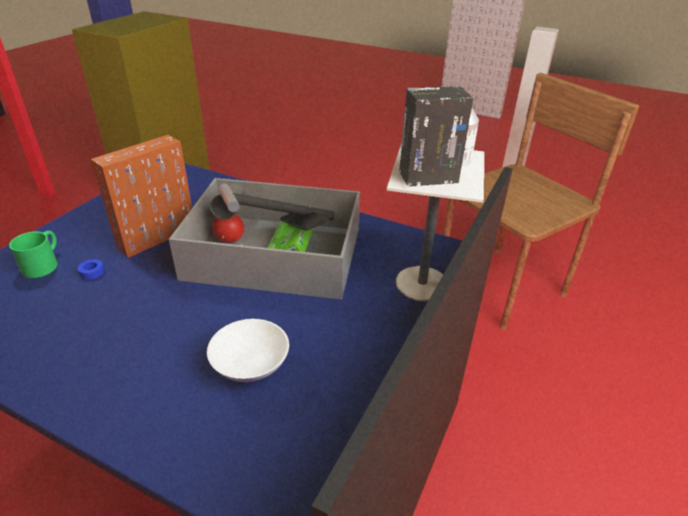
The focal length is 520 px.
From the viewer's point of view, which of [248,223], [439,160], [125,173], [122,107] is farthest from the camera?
[122,107]

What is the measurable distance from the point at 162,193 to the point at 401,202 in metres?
1.759

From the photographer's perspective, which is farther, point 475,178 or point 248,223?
point 248,223

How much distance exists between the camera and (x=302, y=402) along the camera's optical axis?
0.973 meters

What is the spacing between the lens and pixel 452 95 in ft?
3.047

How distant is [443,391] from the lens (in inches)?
50.22

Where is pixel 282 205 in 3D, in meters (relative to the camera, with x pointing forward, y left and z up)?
(1.292, 0.153, 0.131)

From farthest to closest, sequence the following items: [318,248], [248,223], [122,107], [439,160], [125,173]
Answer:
1. [122,107]
2. [248,223]
3. [318,248]
4. [125,173]
5. [439,160]

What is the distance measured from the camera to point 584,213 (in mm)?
1940

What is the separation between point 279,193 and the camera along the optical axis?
4.631 feet

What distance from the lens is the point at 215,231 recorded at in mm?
1336

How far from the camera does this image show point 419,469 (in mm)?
1283

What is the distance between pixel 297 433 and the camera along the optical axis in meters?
0.919

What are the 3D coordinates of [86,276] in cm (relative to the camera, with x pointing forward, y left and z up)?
(124.4, 61.5, -4.4)

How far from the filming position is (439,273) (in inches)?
50.47

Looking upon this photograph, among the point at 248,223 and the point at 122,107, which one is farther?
the point at 122,107

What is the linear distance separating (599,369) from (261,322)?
1439 mm

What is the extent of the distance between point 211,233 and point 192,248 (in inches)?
9.07

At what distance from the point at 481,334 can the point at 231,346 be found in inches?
50.23

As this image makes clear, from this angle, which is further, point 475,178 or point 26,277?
point 26,277

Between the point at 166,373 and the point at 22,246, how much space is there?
559mm

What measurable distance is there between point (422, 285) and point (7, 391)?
882 mm

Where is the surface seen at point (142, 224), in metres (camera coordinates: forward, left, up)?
(1.309, 0.507, 0.085)
